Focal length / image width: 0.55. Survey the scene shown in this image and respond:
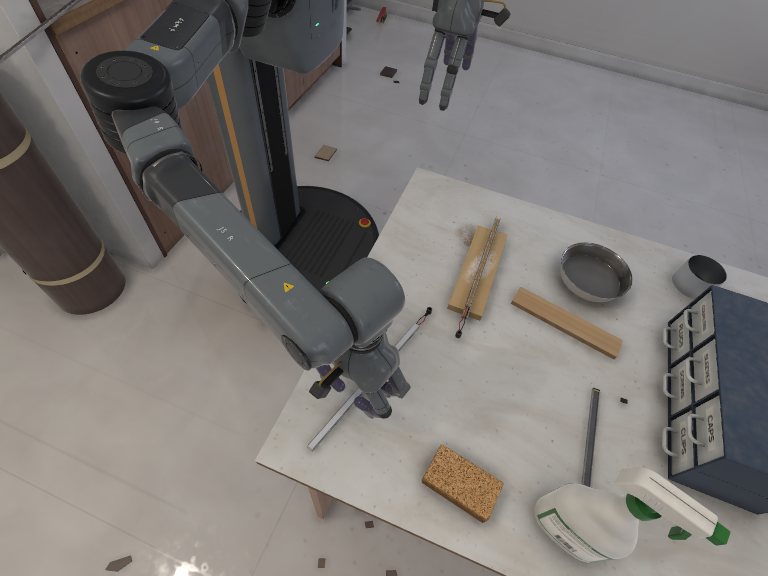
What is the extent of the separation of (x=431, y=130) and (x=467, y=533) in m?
2.33

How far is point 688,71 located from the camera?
9.882 feet

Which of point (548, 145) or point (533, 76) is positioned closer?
point (548, 145)

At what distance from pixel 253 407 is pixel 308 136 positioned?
1578mm

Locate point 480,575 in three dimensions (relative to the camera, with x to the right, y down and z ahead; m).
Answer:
(0.289, 0.860, 1.299)

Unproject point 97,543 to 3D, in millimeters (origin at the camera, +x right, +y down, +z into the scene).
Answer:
(-840, 749, 1274)

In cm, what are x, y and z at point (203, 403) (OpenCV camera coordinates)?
(-63.8, 40.8, 153.6)

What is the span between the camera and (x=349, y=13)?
11.134ft

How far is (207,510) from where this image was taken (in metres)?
1.34

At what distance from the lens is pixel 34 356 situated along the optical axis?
62.57 inches

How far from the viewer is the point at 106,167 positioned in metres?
1.46

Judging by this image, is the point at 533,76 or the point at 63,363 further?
the point at 533,76

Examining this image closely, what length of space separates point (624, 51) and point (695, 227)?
1.57 m

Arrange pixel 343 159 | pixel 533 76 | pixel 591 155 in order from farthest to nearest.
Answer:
pixel 533 76, pixel 591 155, pixel 343 159

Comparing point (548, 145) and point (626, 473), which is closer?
point (626, 473)

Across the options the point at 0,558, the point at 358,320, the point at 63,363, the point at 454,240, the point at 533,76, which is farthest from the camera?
the point at 533,76

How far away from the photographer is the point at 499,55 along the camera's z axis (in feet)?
10.44

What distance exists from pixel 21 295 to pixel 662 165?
128.92 inches

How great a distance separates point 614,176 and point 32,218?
2664 mm

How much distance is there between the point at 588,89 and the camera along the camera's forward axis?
299.3 cm

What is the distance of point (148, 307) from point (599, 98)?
9.861ft

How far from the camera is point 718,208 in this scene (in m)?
2.36

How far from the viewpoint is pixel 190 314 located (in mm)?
1739
